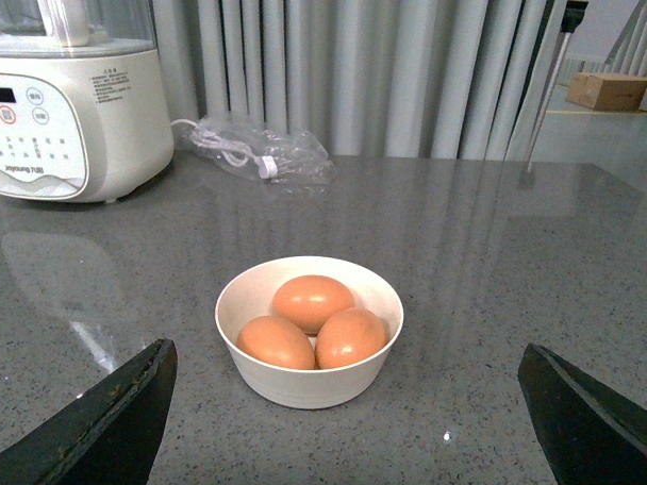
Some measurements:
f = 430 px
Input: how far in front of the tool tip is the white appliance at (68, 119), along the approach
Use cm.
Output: 36.6 centimeters
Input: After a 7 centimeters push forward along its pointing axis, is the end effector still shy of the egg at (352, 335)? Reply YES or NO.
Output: YES
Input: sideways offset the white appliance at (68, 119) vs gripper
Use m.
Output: left 0.253 meters
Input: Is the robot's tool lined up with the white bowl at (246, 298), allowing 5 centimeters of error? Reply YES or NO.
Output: NO
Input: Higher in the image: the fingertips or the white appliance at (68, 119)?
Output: the white appliance at (68, 119)
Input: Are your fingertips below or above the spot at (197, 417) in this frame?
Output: above
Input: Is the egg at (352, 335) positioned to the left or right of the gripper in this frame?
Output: right
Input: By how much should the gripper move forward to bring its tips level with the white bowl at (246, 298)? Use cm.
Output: 16.8 centimeters
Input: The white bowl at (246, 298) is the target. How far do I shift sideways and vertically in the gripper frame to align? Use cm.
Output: left 5.1 centimeters; down 10.2 centimeters
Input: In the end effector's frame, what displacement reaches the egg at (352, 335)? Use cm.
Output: right 1.9 centimeters; down 9.5 centimeters; forward 12.0 centimeters
